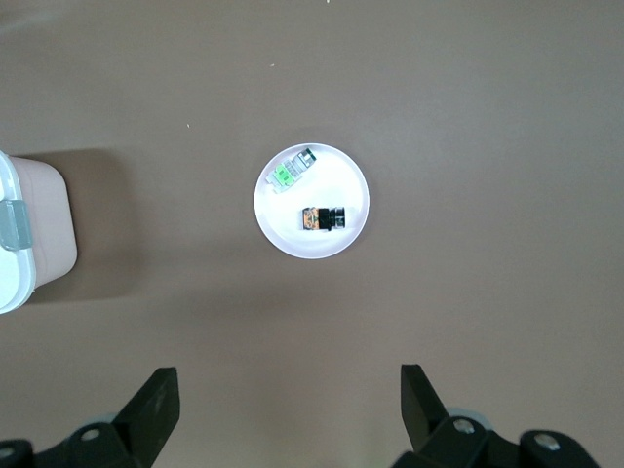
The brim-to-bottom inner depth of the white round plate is 0.013 m.
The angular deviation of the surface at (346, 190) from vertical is 88°.
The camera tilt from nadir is 8°.
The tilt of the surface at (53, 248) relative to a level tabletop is 79°.
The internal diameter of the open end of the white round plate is 0.174 m.
